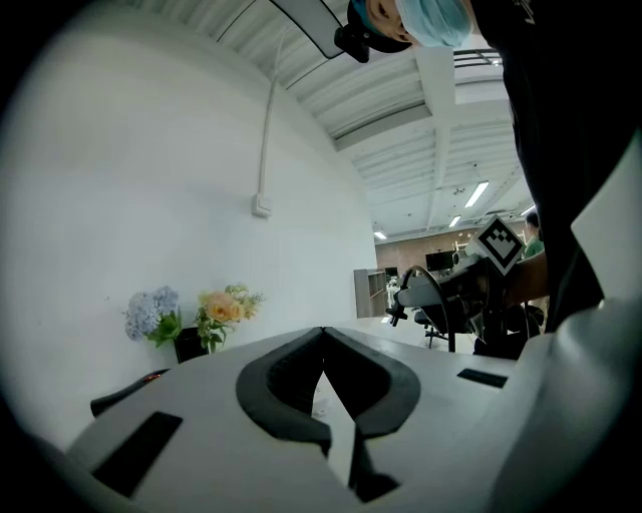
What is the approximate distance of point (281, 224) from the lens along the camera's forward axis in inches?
30.57

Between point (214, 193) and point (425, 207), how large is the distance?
16.982 ft

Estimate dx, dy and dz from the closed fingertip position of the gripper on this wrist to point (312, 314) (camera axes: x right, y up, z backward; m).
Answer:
(-0.071, -0.309, -0.780)

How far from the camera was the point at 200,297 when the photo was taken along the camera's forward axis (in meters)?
0.312

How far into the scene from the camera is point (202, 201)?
0.449 meters

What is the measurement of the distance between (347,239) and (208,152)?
51.73 inches

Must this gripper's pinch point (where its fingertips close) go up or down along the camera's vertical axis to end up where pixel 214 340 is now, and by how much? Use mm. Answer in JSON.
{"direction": "down", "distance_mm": 160}

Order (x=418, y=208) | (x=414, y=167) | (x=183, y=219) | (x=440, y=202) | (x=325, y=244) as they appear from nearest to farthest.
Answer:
(x=183, y=219), (x=325, y=244), (x=414, y=167), (x=440, y=202), (x=418, y=208)

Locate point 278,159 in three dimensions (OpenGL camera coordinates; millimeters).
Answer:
(-268, 580, -807)

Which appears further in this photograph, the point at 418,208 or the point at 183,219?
the point at 418,208

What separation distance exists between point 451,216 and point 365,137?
15.921 ft

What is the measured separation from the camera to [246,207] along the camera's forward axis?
0.609 m

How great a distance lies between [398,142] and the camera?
1.777 meters

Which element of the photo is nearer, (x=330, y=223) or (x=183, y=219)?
(x=183, y=219)

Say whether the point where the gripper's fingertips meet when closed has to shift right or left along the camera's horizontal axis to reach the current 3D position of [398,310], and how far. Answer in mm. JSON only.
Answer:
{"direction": "right", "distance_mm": 102}

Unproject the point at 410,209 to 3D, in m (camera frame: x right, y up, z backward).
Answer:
(2.714, 1.404, -4.177)

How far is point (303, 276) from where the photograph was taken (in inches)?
34.32

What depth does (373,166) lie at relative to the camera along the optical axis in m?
2.395

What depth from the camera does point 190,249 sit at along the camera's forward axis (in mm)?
408

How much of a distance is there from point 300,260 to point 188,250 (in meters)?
0.567

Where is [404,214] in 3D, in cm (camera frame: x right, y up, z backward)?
(268.2, 132.5, -450.4)

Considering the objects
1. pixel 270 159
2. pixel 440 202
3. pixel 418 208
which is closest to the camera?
pixel 270 159

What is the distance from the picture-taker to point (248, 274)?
22.99 inches

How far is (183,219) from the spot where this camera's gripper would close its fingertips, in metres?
0.579

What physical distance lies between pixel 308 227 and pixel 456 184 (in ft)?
12.751

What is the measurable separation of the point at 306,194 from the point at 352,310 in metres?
1.108

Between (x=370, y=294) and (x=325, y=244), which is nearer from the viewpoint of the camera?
(x=325, y=244)
